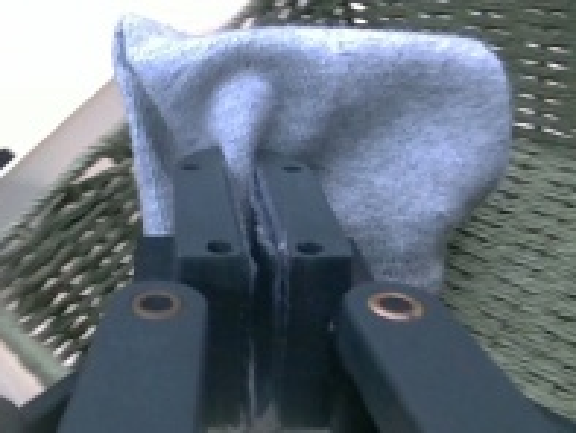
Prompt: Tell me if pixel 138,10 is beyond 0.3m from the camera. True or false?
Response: True

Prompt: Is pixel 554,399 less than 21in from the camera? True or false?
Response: True

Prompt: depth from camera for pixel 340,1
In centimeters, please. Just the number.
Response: 35.5

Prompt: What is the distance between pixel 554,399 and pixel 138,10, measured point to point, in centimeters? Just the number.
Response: 45.7

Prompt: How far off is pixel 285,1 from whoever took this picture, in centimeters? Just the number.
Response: 31.7

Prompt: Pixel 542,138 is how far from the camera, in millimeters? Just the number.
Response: 354

